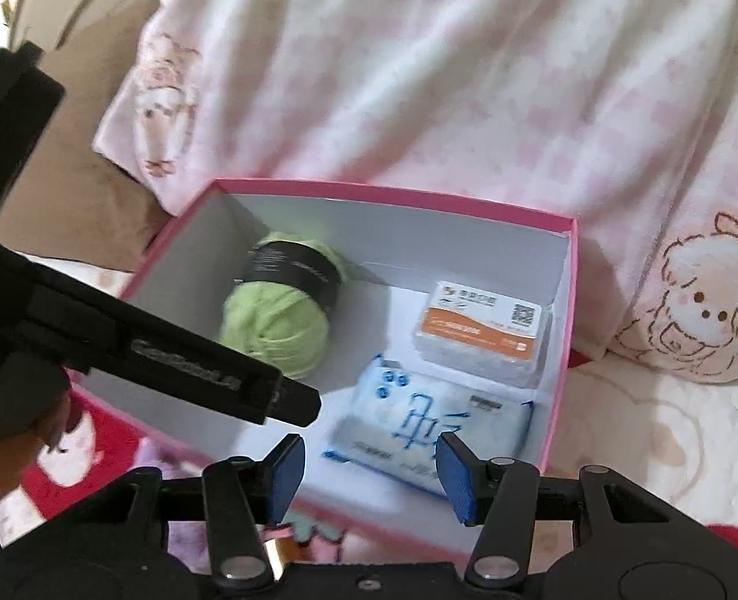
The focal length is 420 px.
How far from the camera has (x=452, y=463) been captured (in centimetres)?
11.4

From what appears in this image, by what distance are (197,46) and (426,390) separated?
326 millimetres

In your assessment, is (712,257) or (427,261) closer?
(712,257)

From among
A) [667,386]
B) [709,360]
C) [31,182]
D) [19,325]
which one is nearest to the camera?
[19,325]

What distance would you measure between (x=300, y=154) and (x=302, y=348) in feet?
0.503

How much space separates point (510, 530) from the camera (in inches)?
2.45

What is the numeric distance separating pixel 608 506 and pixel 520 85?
9.77 inches

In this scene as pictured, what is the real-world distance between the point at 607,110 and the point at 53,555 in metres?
0.301

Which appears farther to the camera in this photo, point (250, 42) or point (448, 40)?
point (250, 42)

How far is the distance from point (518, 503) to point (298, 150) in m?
0.308

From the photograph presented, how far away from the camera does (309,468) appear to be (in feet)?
0.923

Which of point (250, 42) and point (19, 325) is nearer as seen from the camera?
point (19, 325)

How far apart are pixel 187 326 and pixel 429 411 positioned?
0.208m

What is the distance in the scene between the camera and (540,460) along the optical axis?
157 millimetres

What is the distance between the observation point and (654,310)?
24.9 centimetres

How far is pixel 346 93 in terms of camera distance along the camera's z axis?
0.938 ft

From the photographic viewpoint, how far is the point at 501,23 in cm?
21.5

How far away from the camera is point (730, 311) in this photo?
0.215 m

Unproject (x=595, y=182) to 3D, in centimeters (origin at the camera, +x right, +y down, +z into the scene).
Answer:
(13.9, -7.6, 23.4)

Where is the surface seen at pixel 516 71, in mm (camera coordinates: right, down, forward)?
(91, -145, 231)

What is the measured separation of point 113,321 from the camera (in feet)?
0.318

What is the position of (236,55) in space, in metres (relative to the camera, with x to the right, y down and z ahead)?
(-0.100, -0.191, 0.282)

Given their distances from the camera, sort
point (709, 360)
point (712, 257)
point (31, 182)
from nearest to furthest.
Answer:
1. point (712, 257)
2. point (709, 360)
3. point (31, 182)
